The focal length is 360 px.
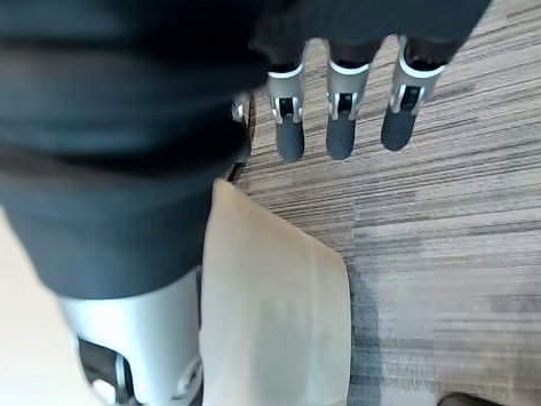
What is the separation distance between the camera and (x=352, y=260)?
647mm

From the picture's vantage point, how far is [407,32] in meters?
0.075

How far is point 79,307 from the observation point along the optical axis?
2.53 inches

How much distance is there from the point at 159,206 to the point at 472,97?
0.729 m

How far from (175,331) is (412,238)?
0.609m

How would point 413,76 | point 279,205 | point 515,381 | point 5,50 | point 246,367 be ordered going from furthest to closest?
point 279,205 > point 515,381 > point 246,367 > point 413,76 > point 5,50

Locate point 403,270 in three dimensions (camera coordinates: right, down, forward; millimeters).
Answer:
(226, 116, 609)

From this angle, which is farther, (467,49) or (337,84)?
(467,49)

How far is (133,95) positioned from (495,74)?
0.756m

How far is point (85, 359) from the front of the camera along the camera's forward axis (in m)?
0.075

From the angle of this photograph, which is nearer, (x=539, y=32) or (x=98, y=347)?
(x=98, y=347)

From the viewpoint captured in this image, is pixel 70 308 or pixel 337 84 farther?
pixel 337 84

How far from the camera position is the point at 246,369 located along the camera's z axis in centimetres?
31.2

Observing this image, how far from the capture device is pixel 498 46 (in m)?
0.663

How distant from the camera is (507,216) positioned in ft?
1.874

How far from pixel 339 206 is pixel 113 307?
64.9 centimetres

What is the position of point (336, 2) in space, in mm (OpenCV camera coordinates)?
(11, -35, 65)

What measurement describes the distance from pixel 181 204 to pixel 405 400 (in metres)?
0.628

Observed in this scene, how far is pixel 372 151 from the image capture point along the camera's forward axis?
0.700 metres

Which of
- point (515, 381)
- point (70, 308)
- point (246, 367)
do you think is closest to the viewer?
point (70, 308)

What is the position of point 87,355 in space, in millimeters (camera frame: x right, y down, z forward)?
(-38, 32, 73)

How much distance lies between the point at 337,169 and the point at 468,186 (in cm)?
23.0

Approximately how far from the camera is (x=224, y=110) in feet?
0.205
